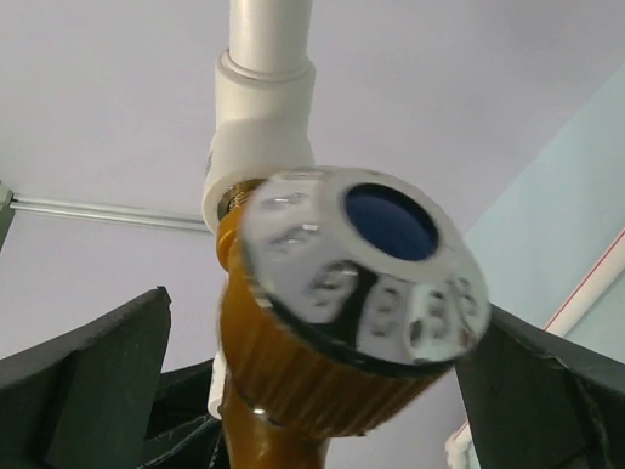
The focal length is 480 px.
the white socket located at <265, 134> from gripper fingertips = 0.056 metres
